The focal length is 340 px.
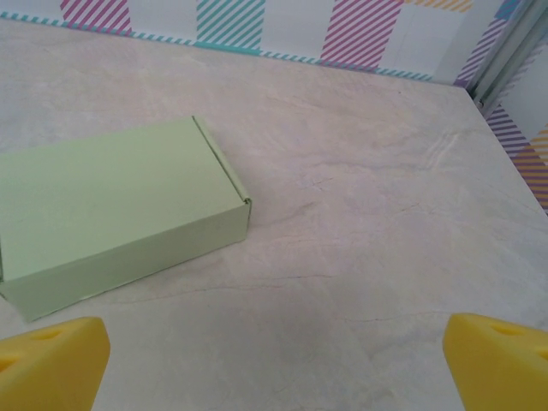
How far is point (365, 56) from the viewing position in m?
0.48

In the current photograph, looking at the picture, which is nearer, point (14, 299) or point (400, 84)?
point (14, 299)

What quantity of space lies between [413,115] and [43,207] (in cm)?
39.0

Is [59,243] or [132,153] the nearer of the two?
[59,243]

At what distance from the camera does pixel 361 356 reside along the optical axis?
0.708 feet

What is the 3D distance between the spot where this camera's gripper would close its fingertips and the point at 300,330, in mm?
137

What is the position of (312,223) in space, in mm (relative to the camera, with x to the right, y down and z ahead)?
(36, 14, 279)

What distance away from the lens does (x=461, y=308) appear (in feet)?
0.82

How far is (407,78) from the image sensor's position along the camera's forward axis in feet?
1.65

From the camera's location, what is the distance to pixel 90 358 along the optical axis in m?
0.09

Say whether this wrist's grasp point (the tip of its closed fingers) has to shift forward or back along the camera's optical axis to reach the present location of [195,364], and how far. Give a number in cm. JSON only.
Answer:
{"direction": "forward", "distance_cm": 10.6}

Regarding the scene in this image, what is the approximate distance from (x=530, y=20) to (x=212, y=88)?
0.41 m

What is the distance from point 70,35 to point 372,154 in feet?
1.27

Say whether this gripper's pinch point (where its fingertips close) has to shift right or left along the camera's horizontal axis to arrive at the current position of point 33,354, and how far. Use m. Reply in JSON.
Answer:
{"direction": "left", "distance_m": 0.051}

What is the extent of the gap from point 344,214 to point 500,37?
1.266ft

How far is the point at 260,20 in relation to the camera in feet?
1.45

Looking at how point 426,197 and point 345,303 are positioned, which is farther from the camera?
point 426,197

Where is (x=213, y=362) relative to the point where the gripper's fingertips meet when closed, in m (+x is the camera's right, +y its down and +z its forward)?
(-0.035, 0.058, 0.108)

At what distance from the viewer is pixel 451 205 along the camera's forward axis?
318 millimetres

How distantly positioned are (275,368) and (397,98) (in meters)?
0.36

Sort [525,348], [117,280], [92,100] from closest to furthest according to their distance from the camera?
1. [525,348]
2. [117,280]
3. [92,100]

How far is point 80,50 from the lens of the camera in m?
0.39

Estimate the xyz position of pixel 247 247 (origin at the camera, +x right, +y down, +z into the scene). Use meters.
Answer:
(-0.017, 0.030, 0.255)

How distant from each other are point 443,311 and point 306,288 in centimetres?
10.3

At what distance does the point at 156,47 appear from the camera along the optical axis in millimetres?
418

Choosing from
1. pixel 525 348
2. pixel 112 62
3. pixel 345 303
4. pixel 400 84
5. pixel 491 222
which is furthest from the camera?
pixel 400 84

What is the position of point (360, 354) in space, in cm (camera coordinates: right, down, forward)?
(5.9, 9.6, 21.6)
